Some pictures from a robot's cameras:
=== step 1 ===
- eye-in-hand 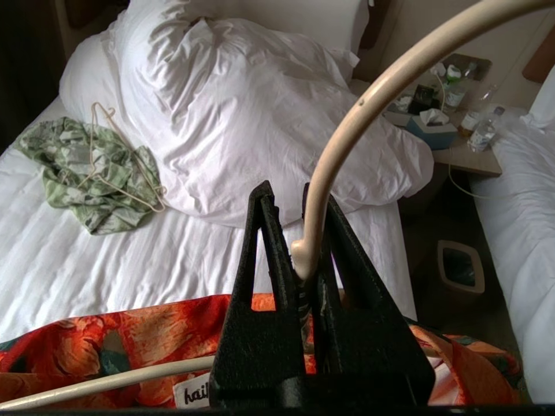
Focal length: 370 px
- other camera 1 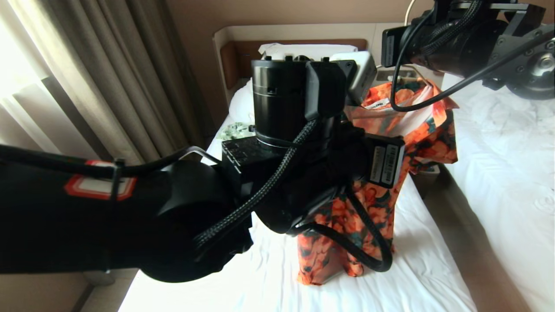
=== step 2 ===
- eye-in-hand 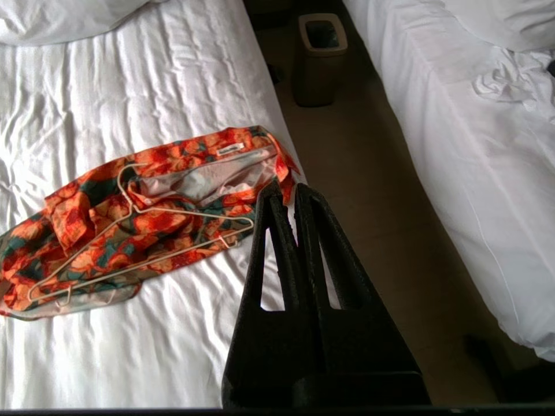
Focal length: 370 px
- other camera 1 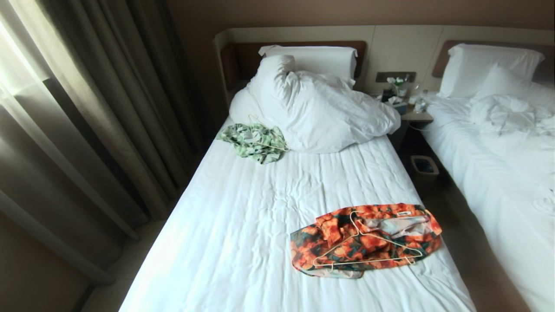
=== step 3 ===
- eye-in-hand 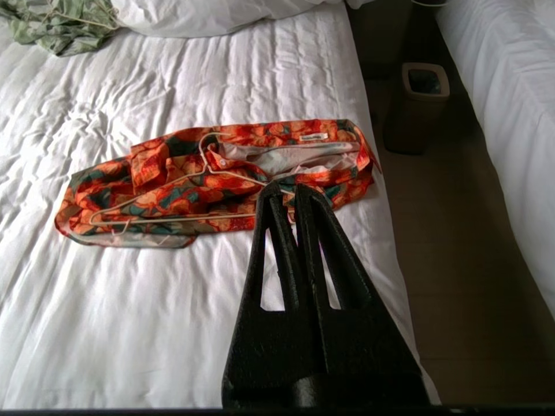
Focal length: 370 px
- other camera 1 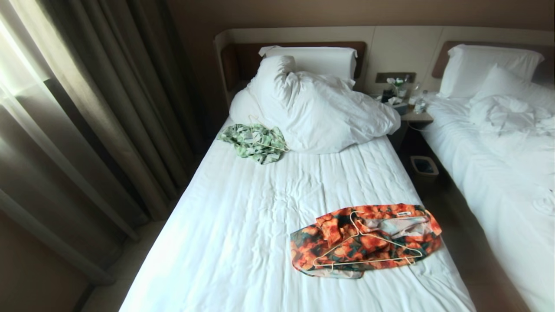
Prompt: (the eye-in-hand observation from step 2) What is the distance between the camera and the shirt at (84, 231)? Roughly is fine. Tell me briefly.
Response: The camera depth at the shirt at (84, 231) is 65 centimetres.

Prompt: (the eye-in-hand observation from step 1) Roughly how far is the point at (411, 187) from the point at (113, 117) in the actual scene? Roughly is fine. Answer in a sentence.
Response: The direct distance between the point at (411, 187) and the point at (113, 117) works out to 87 centimetres.

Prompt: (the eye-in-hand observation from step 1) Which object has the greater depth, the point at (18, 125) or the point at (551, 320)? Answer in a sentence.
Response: Between the point at (551, 320) and the point at (18, 125), the one that lies farther from the camera is the point at (18, 125).

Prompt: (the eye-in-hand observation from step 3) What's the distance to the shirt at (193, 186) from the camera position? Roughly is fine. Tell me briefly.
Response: The shirt at (193, 186) is at a depth of 67 centimetres.

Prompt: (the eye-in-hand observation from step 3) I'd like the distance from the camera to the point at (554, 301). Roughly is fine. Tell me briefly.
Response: The point at (554, 301) is at a depth of 89 centimetres.

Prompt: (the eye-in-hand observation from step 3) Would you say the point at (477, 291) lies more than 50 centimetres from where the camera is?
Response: yes

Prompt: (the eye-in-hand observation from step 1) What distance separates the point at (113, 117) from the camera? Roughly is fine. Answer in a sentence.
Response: The image puts the point at (113, 117) at a depth of 103 centimetres.

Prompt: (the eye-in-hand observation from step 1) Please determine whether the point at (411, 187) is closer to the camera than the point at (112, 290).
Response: no

